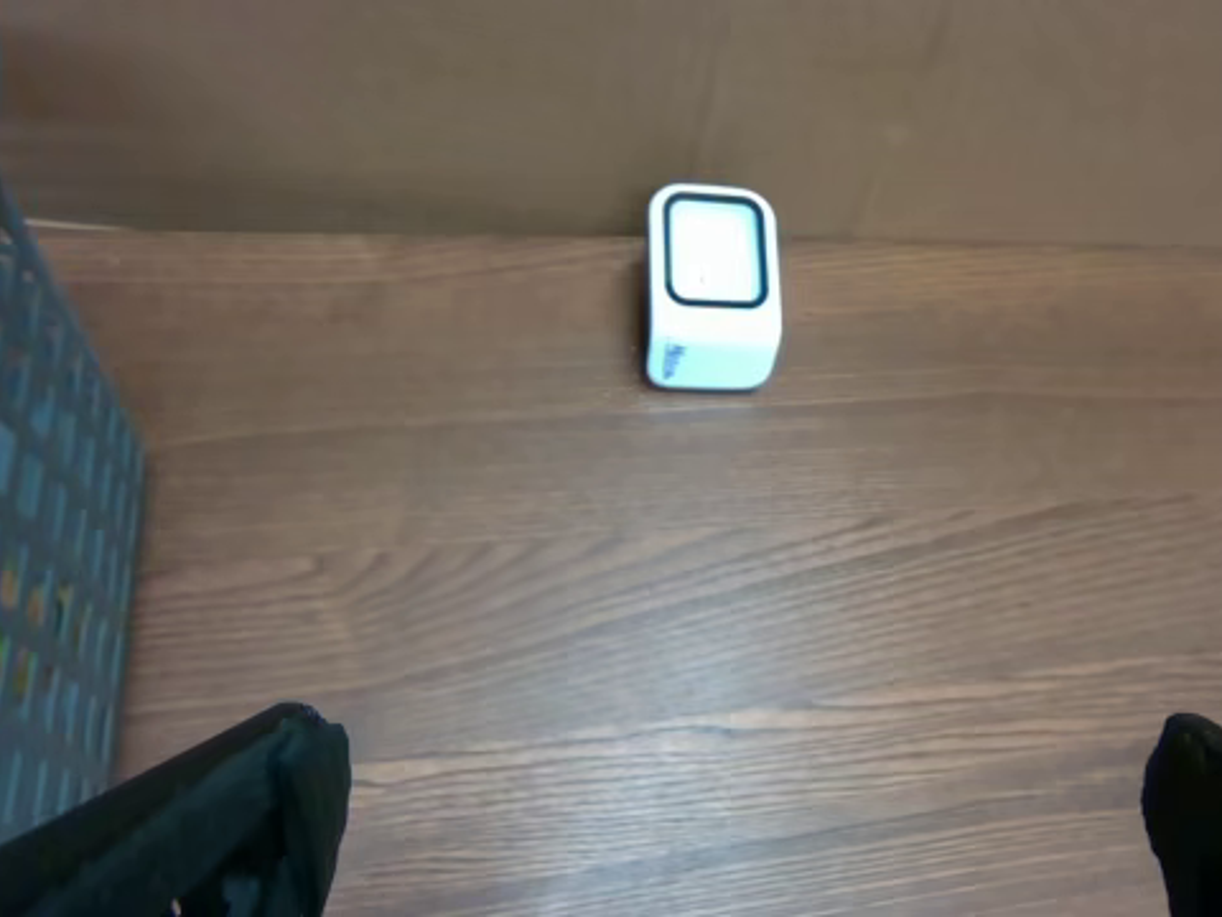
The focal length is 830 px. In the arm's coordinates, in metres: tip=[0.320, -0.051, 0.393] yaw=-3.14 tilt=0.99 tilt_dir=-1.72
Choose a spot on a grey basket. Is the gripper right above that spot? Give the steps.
Grey basket: pixel (26, 436)
Going straight down, the gripper lands at: (561, 889)
Error right in the image ≈ -0.231 m
Error up in the image ≈ 0.146 m
Image right, in the arm's axes = (cos(yaw), sin(yaw)) = (cos(-3.14), sin(-3.14)) = (-1.000, -0.002)
Image up, in the arm's axes = (-sin(yaw), cos(yaw)) = (0.002, -1.000)
Move = error right × image right + error up × image up = -0.231 × (-1.000, -0.002) + 0.146 × (0.002, -1.000) = (0.231, -0.146) m
New position = tip + move = (0.320, -0.051) + (0.231, -0.146) = (0.551, -0.197) m
Distance to move = √(0.231² + (-0.146)²) = 0.273 m
Lined up (within 0.02 m)? 0.273 ≥ 0.02, so no
